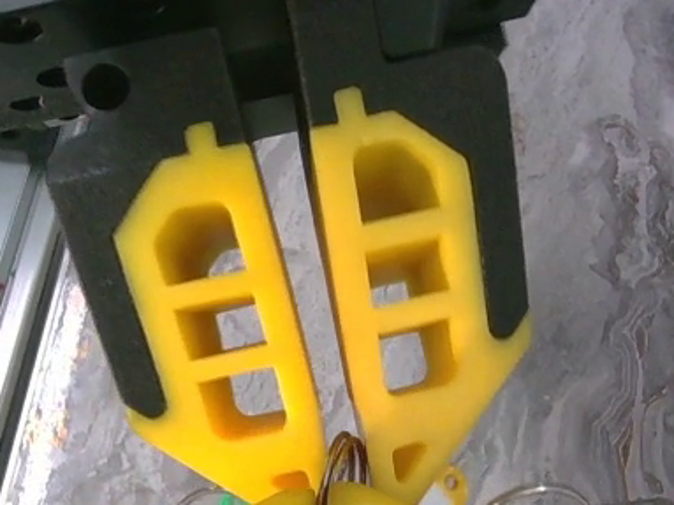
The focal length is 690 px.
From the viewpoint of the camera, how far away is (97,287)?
0.089m

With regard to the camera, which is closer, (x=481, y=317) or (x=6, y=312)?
(x=481, y=317)

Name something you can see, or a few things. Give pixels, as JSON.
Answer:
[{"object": "keyring", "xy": [344, 460]}]

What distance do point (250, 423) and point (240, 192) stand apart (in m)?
0.035

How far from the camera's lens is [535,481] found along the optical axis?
29.4 centimetres

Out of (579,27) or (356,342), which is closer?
(356,342)

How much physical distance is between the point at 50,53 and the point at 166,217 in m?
0.028

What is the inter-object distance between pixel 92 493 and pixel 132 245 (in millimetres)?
220

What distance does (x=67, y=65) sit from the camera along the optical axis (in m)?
0.093

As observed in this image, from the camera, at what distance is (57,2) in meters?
0.084

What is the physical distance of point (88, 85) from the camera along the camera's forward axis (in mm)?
90

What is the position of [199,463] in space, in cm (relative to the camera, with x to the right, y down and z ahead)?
(-1.9, 3.0, 9.5)

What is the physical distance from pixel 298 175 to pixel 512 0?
0.775 ft

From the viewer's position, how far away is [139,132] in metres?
0.088

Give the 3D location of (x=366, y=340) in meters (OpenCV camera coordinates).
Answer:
(0.004, 0.012, 0.094)

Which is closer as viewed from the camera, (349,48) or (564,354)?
(349,48)

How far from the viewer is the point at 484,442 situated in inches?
11.76

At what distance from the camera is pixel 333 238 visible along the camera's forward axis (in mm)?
91
